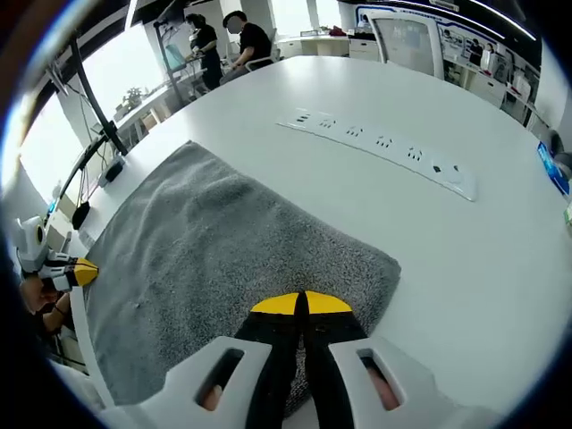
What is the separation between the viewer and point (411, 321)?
0.313 ft

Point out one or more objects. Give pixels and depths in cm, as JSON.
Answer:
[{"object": "power strip", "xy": [376, 144], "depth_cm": 20.6}]

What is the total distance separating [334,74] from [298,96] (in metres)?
0.193

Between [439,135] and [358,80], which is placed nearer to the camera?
[439,135]

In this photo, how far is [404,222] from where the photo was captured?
0.465 ft

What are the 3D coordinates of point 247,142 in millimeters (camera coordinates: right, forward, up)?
(-70, 250, 94)

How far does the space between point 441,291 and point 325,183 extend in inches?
5.60

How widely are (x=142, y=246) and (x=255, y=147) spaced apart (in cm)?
19.4

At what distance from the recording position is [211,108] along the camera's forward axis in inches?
15.45

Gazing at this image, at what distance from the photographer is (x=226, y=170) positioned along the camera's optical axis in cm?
20.9

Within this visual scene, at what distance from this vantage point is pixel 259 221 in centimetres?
15.6

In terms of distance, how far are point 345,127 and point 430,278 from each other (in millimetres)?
209

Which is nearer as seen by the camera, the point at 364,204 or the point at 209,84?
the point at 364,204

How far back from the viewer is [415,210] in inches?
5.75

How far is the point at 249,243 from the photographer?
144mm

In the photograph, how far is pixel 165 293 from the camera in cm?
12.6

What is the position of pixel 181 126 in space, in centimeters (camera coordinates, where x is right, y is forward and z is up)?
(-28.0, 36.9, 20.1)

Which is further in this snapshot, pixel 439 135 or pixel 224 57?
pixel 224 57
